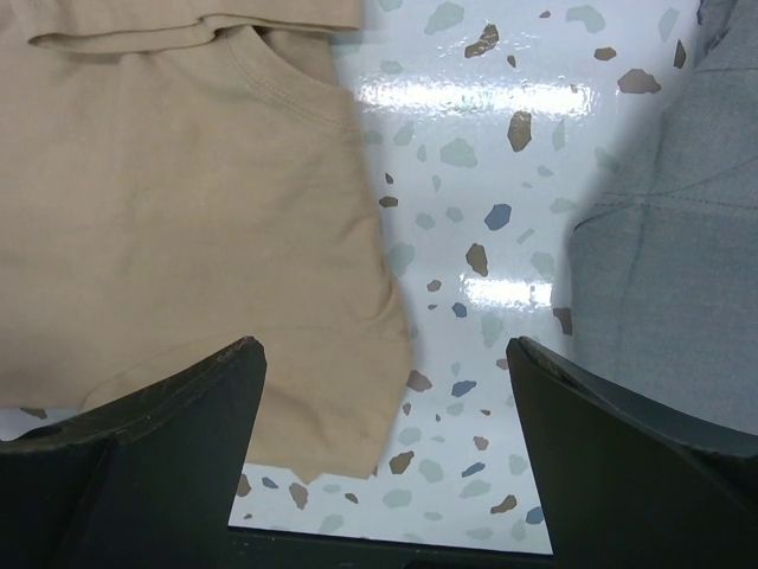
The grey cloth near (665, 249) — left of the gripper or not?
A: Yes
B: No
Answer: B
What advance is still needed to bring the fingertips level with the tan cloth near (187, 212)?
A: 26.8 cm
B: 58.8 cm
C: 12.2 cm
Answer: C
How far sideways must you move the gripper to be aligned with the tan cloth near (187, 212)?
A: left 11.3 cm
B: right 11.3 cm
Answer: A
